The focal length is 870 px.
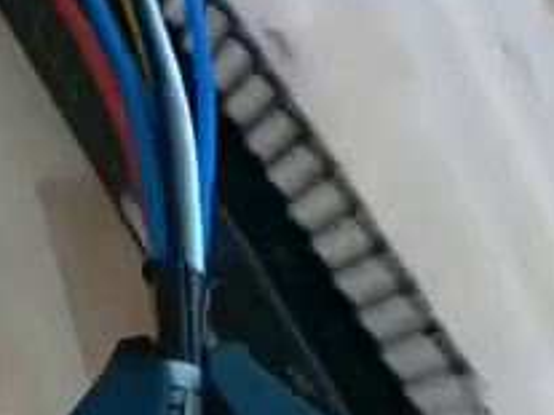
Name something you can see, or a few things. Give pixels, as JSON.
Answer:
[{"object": "slotted strip", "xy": [317, 156]}]

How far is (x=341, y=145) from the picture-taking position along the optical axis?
0.35 meters

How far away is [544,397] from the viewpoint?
343 mm

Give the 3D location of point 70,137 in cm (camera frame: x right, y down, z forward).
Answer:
(-7.0, -2.4, 29.1)

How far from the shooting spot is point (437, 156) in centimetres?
36.7

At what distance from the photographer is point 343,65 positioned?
36.4 centimetres

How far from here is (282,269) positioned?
1.002 feet

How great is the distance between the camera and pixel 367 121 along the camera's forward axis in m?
0.36

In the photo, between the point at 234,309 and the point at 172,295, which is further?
the point at 234,309

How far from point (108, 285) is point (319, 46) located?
0.14 meters

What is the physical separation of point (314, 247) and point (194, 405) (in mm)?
222

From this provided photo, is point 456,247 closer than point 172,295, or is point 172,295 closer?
point 172,295

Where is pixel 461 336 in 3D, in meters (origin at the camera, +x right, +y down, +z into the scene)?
(0.065, 0.047, 0.336)

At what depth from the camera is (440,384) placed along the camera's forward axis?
31.2cm

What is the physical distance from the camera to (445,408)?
0.31 m

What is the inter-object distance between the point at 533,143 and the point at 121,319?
20.7cm

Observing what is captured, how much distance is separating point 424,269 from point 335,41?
0.10 m
